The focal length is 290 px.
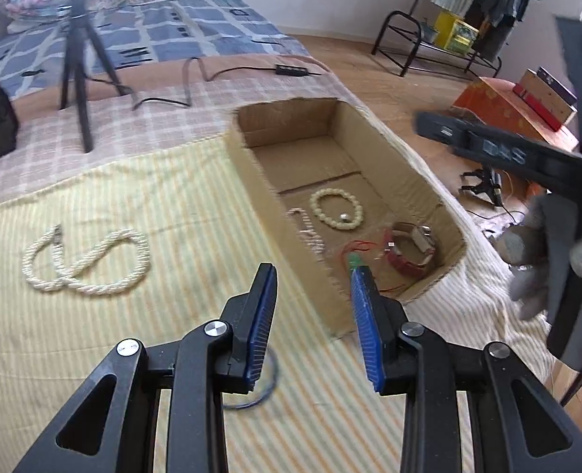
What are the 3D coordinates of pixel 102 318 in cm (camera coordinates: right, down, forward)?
(-16.1, 7.5, 20.8)

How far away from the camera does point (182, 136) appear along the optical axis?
1.140 ft

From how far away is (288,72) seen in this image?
19.84 inches

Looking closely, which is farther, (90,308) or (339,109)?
(339,109)

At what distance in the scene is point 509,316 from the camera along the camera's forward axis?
0.296 metres

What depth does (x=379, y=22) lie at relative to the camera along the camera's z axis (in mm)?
1665

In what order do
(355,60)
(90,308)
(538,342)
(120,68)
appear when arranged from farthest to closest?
(355,60), (120,68), (538,342), (90,308)

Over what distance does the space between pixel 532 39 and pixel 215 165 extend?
321.7 centimetres

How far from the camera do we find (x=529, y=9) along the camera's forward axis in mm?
1431

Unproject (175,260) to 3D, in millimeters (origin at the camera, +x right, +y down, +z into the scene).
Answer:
(-106, 24, 256)

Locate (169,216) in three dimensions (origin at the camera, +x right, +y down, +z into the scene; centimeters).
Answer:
(-12.3, -1.7, 27.9)

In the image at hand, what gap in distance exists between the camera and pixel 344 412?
0.215 m

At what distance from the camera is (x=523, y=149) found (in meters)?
0.104

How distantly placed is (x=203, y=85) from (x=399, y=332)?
18.68 inches

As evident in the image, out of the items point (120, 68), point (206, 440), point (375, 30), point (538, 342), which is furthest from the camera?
point (375, 30)

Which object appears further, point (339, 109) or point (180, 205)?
point (339, 109)

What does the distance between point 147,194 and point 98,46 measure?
232mm

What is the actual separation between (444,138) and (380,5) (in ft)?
7.047

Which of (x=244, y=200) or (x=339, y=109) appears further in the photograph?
(x=339, y=109)

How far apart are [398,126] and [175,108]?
103.9 centimetres

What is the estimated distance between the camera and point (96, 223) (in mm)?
251

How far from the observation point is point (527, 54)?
1723 millimetres

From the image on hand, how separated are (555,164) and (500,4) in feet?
7.451
